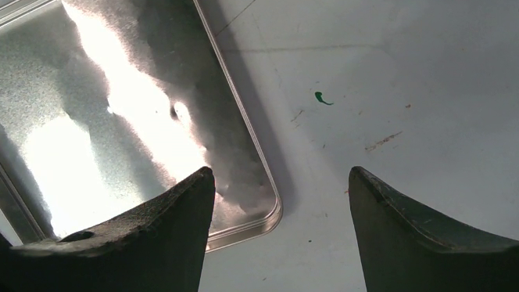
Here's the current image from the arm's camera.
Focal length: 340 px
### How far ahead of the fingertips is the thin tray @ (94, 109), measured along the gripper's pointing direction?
about 0.068 metres

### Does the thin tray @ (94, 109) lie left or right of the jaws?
left

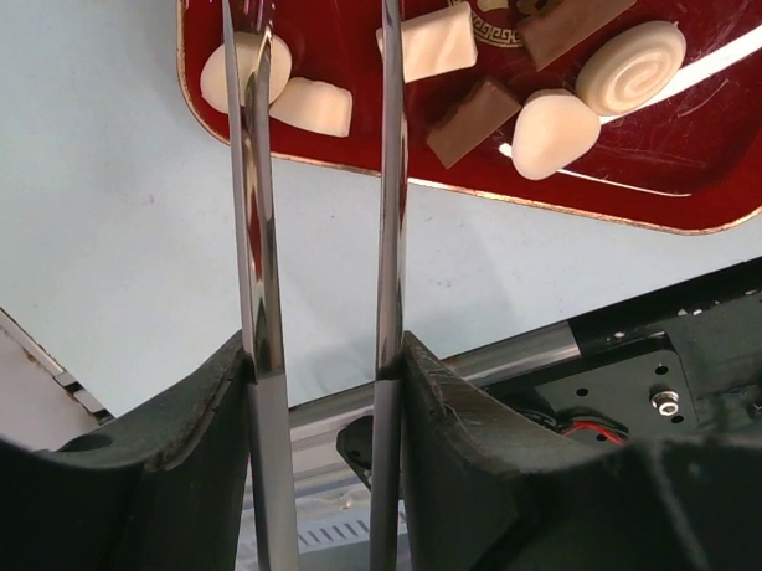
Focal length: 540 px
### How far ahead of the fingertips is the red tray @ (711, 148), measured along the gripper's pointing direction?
about 0.098 metres

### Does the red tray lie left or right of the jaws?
right

